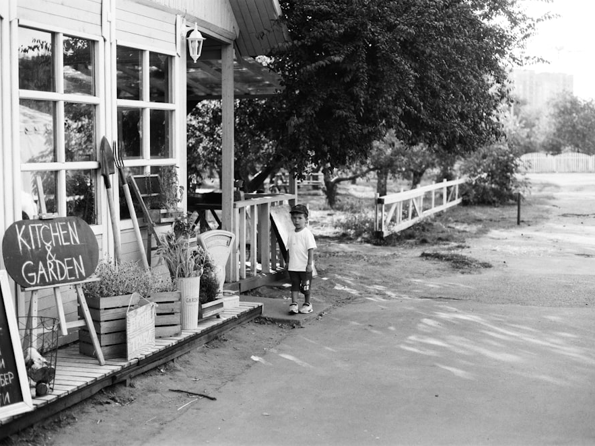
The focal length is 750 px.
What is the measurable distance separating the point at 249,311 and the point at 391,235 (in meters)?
8.66

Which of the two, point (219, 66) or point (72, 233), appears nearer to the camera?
point (72, 233)

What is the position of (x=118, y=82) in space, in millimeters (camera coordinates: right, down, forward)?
(-1709, -1340, 7170)

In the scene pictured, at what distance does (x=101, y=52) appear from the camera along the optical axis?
6827 mm

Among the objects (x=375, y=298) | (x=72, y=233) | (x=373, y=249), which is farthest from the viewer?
(x=373, y=249)

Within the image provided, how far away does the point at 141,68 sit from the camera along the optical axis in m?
7.51

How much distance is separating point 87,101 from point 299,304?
3803mm

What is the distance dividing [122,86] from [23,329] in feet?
8.96

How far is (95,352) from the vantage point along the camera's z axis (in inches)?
224

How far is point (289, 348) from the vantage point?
741 centimetres

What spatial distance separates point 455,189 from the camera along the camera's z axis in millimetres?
24911

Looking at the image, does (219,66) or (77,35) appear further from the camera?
(219,66)

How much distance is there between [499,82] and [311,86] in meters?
4.53

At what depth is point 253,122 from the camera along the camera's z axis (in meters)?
13.8

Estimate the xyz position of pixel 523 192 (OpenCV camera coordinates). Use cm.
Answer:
(832, -111, 2766)

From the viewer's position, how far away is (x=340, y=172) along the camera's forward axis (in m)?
22.0

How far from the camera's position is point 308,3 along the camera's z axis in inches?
395

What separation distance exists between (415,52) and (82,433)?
7.20 m

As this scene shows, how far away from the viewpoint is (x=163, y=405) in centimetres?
558

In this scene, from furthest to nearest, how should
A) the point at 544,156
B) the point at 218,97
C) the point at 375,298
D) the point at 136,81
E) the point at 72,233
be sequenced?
1. the point at 544,156
2. the point at 218,97
3. the point at 375,298
4. the point at 136,81
5. the point at 72,233

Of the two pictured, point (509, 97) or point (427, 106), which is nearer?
point (427, 106)

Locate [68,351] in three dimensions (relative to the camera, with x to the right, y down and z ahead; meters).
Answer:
(-1.86, 1.04, 6.10)

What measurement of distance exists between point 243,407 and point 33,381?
1521 millimetres
